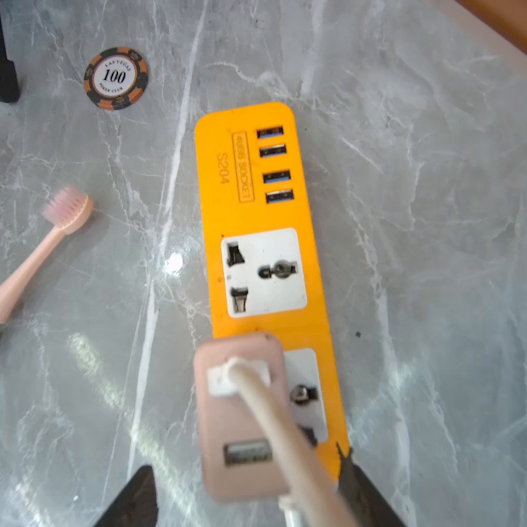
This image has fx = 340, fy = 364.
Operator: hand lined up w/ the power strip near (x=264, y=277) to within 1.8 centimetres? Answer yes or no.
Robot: no
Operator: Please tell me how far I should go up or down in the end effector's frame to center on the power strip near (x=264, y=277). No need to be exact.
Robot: up by 3 centimetres
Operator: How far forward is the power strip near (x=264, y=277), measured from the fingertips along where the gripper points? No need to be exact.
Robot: 7 centimetres
